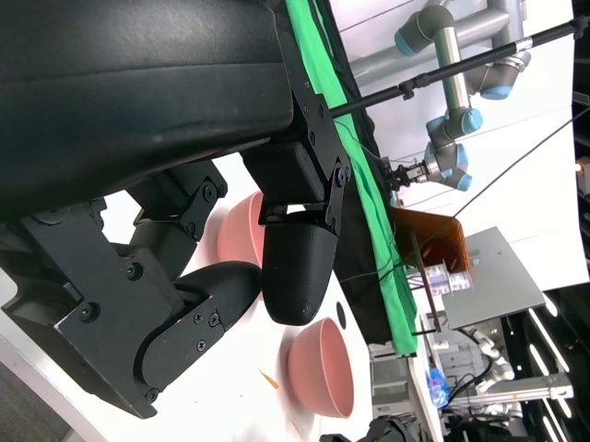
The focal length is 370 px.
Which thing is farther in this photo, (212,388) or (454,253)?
(454,253)

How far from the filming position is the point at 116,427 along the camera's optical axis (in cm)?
21.0

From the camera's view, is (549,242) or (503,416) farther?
(503,416)

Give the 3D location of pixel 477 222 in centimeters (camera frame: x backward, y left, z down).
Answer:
(-222.7, -108.4, 0.8)

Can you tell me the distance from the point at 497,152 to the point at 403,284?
132.8 cm

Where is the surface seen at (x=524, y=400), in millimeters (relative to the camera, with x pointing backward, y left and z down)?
(-2450, -1518, 1216)

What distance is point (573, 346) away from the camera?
4.407 meters

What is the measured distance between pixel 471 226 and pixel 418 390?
53.10 inches

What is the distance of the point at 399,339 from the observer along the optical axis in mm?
1106

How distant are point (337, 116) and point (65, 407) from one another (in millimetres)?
768

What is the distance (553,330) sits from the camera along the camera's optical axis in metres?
4.634

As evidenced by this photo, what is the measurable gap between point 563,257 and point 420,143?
3.951ft

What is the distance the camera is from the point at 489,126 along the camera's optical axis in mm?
1980

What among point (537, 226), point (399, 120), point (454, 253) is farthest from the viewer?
point (537, 226)

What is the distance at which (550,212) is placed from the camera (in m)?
2.125

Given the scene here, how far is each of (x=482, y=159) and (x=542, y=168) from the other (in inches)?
12.51

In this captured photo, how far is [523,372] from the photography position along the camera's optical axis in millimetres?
4550

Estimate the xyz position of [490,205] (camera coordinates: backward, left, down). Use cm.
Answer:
(-216.5, -113.7, -9.1)

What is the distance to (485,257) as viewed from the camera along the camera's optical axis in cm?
156.9

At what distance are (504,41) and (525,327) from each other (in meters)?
4.439

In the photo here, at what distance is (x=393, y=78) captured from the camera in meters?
1.679

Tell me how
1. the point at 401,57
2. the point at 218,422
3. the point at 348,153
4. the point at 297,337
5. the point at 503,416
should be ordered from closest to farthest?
the point at 218,422, the point at 297,337, the point at 348,153, the point at 401,57, the point at 503,416

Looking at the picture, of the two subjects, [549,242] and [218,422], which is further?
[549,242]
